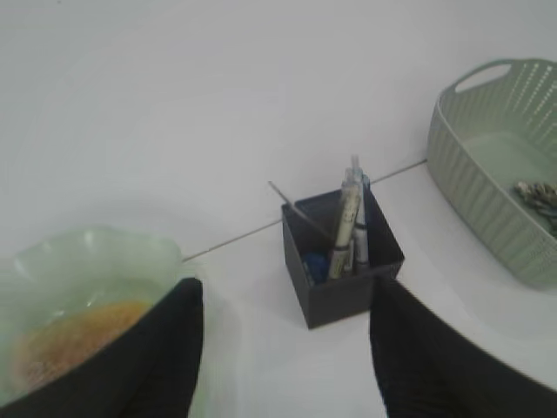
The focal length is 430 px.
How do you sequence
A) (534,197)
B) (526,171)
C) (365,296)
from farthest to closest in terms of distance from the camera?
1. (526,171)
2. (534,197)
3. (365,296)

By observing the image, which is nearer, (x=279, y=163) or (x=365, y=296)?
(x=365, y=296)

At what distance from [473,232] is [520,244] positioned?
0.072 metres

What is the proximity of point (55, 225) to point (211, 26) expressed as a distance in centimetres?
34.6

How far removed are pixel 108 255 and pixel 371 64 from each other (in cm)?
39.6

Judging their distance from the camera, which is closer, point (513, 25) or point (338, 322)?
point (338, 322)

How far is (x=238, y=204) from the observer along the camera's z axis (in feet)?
1.497

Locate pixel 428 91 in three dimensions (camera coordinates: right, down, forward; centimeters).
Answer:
(18.6, -12.9, 53.5)

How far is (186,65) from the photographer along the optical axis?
1.879ft

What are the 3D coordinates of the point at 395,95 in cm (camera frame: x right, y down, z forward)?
(14.5, -12.3, 53.3)

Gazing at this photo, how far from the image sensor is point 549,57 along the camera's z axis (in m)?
0.560

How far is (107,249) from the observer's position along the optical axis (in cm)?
38.8

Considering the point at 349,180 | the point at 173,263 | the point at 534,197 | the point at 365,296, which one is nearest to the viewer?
the point at 349,180

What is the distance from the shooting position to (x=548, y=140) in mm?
466

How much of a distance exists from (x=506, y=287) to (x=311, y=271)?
0.181 metres

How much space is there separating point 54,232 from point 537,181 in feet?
1.669

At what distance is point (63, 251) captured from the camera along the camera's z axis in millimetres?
381

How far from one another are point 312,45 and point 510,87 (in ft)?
0.836

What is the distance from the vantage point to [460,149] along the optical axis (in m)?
0.376

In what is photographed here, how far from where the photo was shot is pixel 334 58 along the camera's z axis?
0.571m

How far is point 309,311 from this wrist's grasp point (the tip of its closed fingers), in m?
0.231

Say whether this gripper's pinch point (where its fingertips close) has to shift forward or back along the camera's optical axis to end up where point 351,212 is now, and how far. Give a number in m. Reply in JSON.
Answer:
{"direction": "forward", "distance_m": 0.192}

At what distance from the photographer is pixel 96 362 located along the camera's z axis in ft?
0.256

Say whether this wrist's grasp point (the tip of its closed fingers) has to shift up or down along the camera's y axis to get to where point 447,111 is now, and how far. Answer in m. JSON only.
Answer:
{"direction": "up", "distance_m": 0.116}

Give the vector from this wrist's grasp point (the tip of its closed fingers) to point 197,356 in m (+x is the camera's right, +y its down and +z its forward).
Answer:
(-0.023, 0.010, -0.009)

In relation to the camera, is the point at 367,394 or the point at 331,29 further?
the point at 331,29

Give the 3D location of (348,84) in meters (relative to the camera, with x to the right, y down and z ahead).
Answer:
(0.089, -0.139, 0.545)
